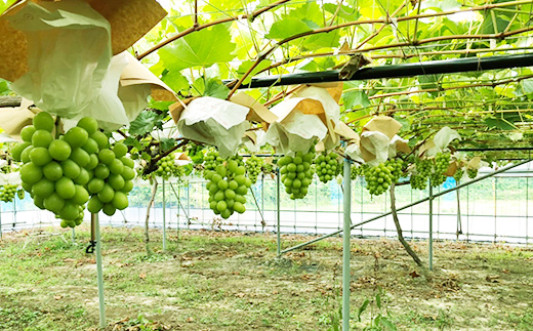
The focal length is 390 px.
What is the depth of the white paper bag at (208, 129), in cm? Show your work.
Opposite edges: (182, 112), (241, 143)
Physical size ≈ 20.9 cm
Size in pixels = √((241 - 182)² + (143 - 112)²) = 67 px
Distance from the camera = focal length × physical size / size in pixels = 390 × 20.9 / 67 = 121.7 cm
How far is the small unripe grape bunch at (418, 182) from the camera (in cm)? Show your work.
Opposite edges: (409, 181), (428, 181)
Physical size ≈ 35.5 cm
Size in pixels = 428 - 409 = 19 px
Distance from the camera = focal length × physical size / size in pixels = 390 × 35.5 / 19 = 728.7 cm
